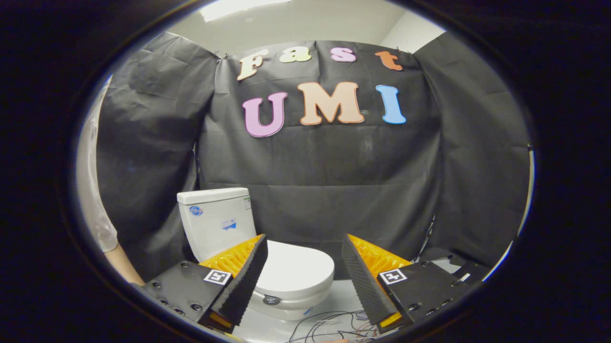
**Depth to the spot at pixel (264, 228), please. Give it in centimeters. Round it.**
Along the camera's viewing axis, the spot at pixel (264, 228) is 82 centimeters out.

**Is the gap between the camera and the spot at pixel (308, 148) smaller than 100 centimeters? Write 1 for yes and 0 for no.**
1

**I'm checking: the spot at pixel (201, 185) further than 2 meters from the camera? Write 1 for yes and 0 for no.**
0

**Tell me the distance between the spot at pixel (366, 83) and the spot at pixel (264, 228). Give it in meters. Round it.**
A straight line from the spot at pixel (366, 83) to the spot at pixel (264, 228) would be 1.12 meters long.

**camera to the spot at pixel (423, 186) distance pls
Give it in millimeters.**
The spot at pixel (423, 186) has a depth from the camera of 688 millimeters.

